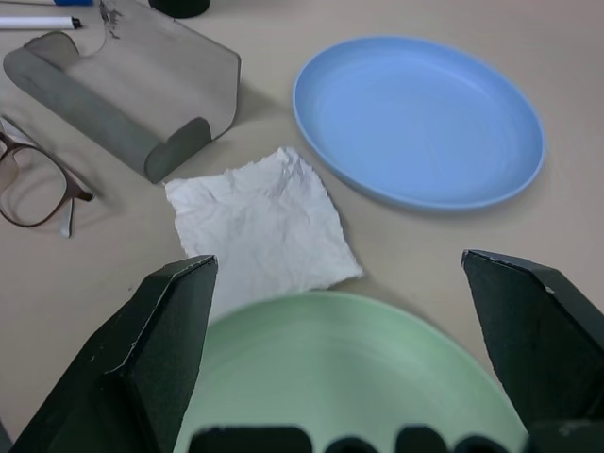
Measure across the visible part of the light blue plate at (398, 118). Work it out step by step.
Actual size ≈ 18.7 cm
Opposite edges: (294, 91), (544, 157)
Size in pixels = √((544 − 294)² + (157 − 91)²) = 259 px
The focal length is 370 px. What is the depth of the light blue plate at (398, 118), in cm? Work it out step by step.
Distance from the camera = focal length × actual size / size in pixels = 370 × 18.7 / 259 = 26.7 cm
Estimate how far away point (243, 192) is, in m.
0.245
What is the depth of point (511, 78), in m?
0.345
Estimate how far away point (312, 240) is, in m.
0.230
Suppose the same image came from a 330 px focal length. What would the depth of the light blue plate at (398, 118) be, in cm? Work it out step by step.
Distance from the camera = focal length × actual size / size in pixels = 330 × 18.7 / 259 = 23.8 cm
